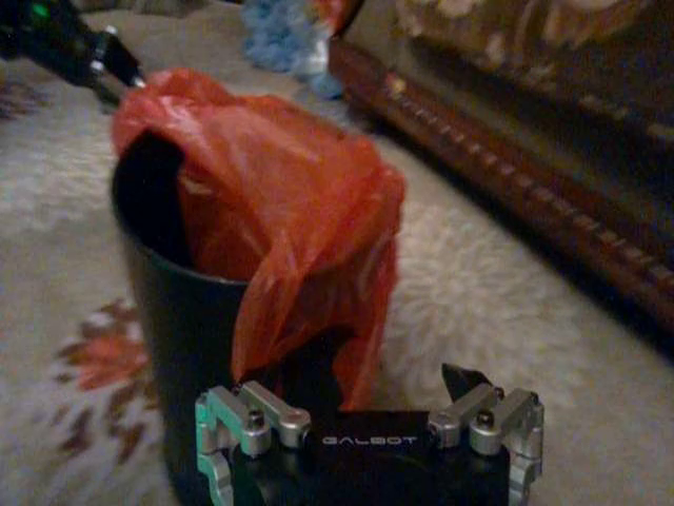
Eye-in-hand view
From where the picture was taken, the surface at (101, 202) is about 0.644 m away.
Measured in 3D, the distance from the surface at (195, 30) to the surface at (357, 51) is 0.902 m.
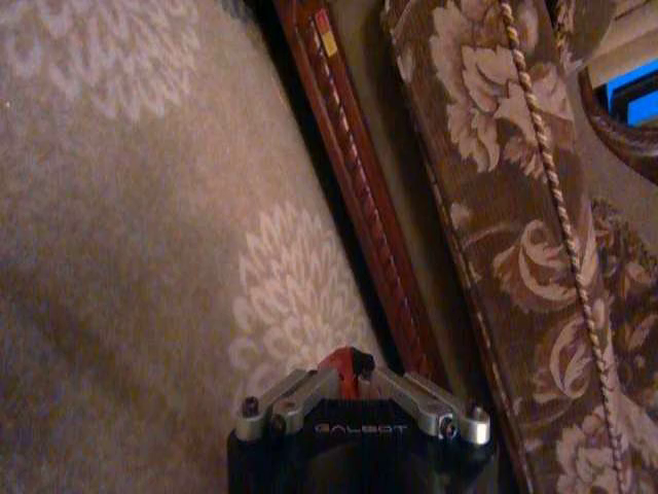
From where the picture was taken, the surface at (428, 82) is about 0.483 m away.
Measured in 3D, the distance from the surface at (283, 105) to the surface at (72, 363) is 0.499 m.
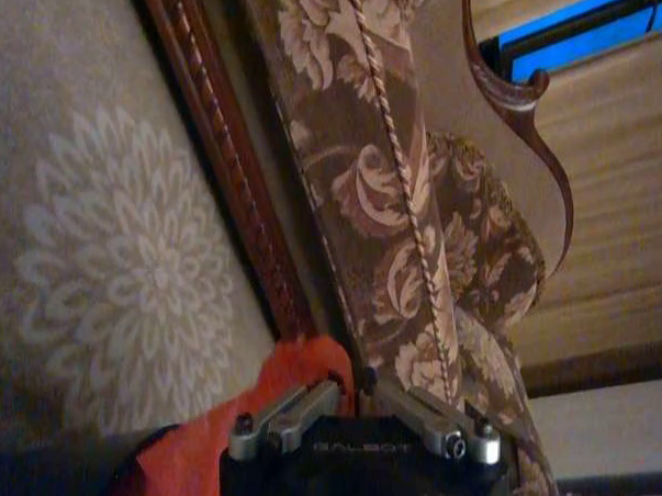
From where the picture was taken, the surface at (299, 153) is about 0.585 m away.
Measured in 3D, the distance from the surface at (0, 277) to the surface at (514, 289) is 1.581 m.
